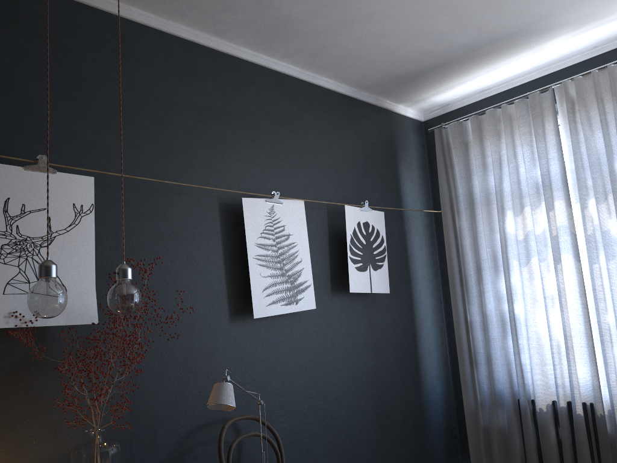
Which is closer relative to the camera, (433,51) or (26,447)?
(26,447)

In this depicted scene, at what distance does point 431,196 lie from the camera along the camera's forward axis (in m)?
4.38

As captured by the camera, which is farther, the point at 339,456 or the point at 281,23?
the point at 339,456

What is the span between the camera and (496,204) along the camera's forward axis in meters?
3.82

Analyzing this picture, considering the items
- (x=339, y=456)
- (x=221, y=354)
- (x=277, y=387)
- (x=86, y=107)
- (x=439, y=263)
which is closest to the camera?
(x=86, y=107)

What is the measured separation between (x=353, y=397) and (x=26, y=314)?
6.70ft

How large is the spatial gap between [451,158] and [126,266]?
2942 mm

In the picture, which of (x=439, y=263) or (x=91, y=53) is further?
(x=439, y=263)

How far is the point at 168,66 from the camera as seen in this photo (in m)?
2.84

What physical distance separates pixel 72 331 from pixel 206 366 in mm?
693

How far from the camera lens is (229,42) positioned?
3.11 meters

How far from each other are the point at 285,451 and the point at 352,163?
1.94 meters

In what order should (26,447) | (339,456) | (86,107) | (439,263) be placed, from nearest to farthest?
(26,447), (86,107), (339,456), (439,263)

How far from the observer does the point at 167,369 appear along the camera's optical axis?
101 inches

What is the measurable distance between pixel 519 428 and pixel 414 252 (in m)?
1.41

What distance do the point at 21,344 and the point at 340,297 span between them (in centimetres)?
189

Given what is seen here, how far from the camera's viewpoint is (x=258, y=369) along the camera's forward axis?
2.92 m

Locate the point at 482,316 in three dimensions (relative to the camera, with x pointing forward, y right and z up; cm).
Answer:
(381, 124, -55)

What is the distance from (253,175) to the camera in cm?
312

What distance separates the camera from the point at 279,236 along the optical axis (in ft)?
10.0

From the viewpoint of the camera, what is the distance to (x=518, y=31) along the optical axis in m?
3.23

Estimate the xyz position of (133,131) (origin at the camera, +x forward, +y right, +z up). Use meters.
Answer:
(2.64, -0.86, 0.53)

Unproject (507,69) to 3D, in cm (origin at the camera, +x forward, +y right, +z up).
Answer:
(373, 139, 119)
